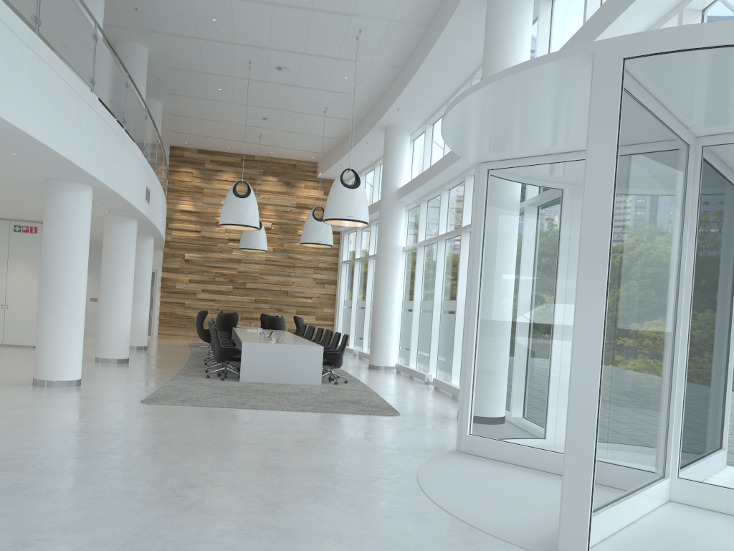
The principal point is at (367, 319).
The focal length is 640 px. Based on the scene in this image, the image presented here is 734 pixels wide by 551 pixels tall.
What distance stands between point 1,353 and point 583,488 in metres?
13.6

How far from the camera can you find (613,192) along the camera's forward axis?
379 centimetres

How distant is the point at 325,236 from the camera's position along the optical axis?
16.5 m

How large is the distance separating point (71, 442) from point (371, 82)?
36.5 feet

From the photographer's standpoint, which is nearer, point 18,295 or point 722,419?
point 722,419

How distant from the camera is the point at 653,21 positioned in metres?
5.84

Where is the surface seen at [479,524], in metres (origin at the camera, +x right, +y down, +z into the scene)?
(0.79, 1.45, 4.50)

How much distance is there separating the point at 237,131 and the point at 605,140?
17319mm

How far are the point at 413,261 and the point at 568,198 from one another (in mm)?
10080

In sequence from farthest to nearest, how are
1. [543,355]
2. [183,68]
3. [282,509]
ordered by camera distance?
[183,68], [543,355], [282,509]

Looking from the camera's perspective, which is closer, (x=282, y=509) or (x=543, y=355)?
(x=282, y=509)

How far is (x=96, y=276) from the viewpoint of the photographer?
71.0ft

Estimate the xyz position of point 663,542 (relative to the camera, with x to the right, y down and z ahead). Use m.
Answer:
(1.68, 1.27, 3.61)

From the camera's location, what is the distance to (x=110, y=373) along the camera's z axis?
11.6 m

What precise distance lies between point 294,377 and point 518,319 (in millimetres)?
6101

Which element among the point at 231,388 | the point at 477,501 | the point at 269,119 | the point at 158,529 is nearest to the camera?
the point at 158,529

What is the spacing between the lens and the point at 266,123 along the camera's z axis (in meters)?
18.5

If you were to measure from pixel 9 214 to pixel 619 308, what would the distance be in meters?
14.7

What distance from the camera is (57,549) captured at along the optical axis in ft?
11.7

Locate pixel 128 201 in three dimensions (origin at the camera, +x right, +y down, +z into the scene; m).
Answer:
(-4.22, -2.09, 11.24)

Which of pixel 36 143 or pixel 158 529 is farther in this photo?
pixel 36 143

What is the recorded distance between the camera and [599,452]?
3.80 metres

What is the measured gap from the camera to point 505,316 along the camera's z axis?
21.7ft
